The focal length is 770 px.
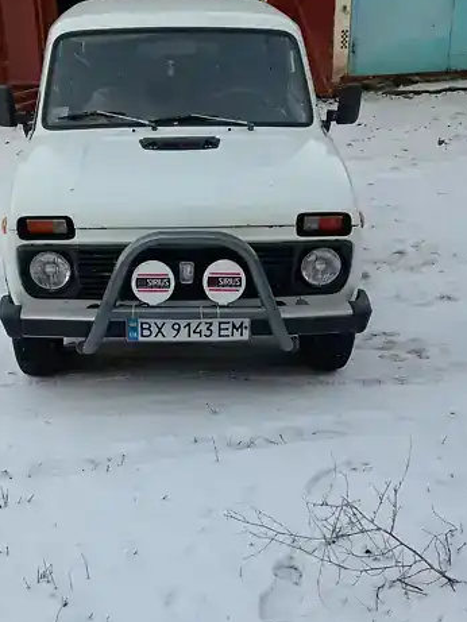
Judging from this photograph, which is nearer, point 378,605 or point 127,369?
point 378,605

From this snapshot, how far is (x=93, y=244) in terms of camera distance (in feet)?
11.1

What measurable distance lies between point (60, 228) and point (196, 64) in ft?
4.76

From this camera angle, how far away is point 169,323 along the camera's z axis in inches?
135

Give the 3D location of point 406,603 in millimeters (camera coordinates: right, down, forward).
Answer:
(570, 964, 2507)

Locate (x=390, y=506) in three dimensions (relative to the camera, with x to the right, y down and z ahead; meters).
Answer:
(0.60, 0.75, 2.95)

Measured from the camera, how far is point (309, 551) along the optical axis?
8.94 ft

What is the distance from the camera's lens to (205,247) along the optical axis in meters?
3.42

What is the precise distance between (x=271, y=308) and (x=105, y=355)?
125 cm

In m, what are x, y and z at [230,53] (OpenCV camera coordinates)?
(-0.02, -1.42, 4.34)

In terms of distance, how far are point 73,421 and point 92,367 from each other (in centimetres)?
58

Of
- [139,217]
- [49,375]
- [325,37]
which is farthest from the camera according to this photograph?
[325,37]

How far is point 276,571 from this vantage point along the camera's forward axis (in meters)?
2.64

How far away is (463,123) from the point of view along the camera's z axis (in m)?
10.00

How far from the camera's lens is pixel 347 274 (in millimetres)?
3606

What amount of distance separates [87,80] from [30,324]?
60.0 inches

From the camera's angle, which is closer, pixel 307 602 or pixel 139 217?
pixel 307 602

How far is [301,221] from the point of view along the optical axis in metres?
3.46

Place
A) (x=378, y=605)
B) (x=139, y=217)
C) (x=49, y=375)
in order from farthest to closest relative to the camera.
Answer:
(x=49, y=375) → (x=139, y=217) → (x=378, y=605)

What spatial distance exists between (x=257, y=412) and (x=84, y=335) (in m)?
0.91

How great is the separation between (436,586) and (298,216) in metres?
1.66

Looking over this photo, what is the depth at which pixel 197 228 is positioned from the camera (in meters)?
3.37
